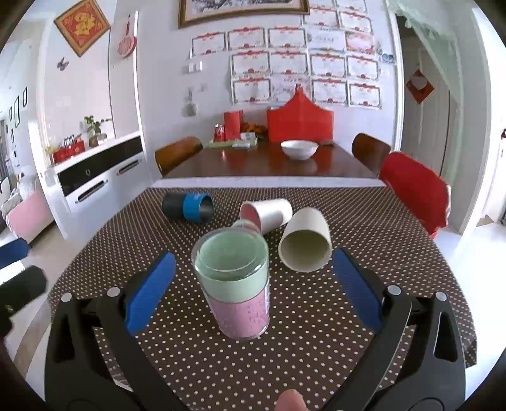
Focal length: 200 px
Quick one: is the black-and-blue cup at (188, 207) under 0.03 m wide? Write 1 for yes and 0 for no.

0

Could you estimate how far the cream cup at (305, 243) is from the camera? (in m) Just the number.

0.328

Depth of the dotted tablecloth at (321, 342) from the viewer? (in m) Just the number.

0.184

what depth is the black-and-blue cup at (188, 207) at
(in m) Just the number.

0.412

